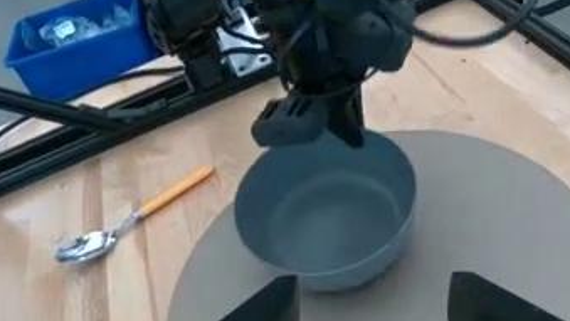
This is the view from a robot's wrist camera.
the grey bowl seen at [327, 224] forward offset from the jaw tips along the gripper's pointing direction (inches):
15
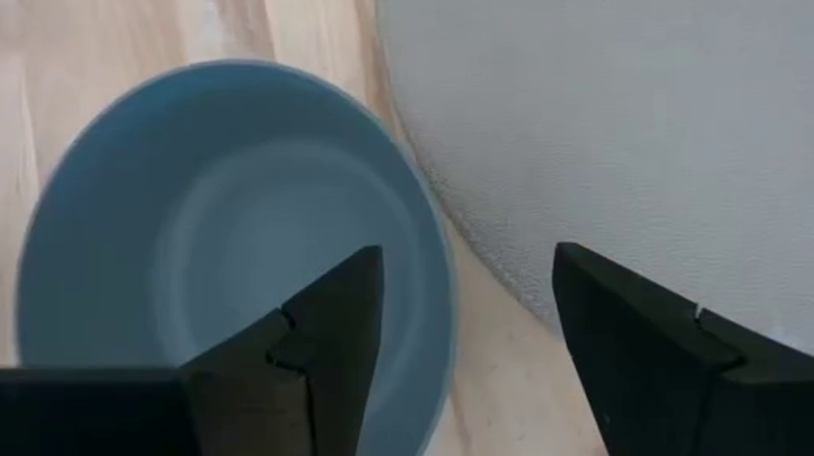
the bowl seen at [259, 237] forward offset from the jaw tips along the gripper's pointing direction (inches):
4
